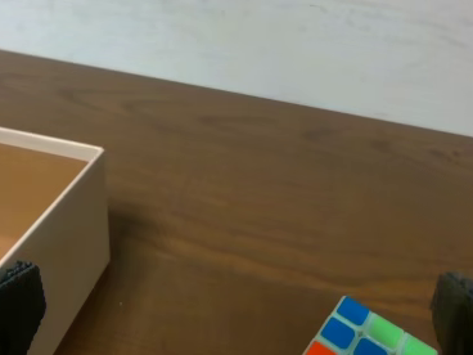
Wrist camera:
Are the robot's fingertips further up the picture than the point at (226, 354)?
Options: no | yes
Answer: yes
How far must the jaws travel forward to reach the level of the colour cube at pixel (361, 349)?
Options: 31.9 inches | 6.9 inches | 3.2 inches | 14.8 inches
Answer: 3.2 inches
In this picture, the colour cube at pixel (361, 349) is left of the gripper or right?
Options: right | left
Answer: right
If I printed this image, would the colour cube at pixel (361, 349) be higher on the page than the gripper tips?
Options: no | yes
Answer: no
